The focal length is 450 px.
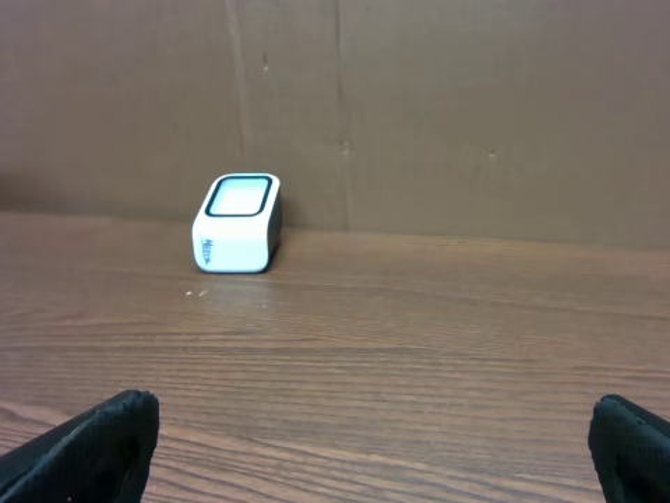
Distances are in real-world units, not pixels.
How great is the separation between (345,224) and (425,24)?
277 mm

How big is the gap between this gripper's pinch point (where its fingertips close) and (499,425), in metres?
0.261

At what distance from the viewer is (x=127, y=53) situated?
64.1cm

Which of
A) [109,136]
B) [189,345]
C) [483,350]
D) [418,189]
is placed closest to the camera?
[483,350]

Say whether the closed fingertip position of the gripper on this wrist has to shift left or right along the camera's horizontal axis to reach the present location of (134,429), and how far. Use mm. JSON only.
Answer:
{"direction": "left", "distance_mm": 48}

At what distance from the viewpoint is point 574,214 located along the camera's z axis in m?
0.548

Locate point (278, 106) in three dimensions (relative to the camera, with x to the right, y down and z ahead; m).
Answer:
(-0.073, -0.191, 0.607)

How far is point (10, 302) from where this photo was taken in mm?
527

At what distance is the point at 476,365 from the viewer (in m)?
0.373

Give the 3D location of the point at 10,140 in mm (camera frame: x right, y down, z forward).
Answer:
(-516, -177, 767)

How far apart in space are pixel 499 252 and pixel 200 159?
0.440 m

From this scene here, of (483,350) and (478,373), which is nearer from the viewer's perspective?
(478,373)

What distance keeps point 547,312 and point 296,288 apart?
26.6 cm

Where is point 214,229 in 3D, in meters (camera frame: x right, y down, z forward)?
(-0.136, -0.025, 0.531)

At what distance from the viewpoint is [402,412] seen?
1.094 feet

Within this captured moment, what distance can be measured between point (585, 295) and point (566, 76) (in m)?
0.248

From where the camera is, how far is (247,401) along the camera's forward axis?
0.357m

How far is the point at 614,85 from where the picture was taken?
1.567ft

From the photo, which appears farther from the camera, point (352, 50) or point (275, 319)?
point (352, 50)

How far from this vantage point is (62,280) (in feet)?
1.863

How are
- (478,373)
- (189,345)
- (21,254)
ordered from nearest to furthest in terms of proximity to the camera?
(478,373) < (189,345) < (21,254)

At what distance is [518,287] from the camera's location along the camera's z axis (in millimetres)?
479

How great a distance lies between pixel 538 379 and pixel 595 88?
343mm

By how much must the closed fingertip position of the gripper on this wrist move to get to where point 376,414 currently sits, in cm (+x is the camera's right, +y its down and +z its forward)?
(2.3, 8.6, 24.0)

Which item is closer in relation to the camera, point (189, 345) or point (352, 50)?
point (189, 345)

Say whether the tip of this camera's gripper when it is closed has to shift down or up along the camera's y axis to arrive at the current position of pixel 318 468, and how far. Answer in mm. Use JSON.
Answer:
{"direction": "down", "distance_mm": 107}

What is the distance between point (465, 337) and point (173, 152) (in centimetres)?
50.3
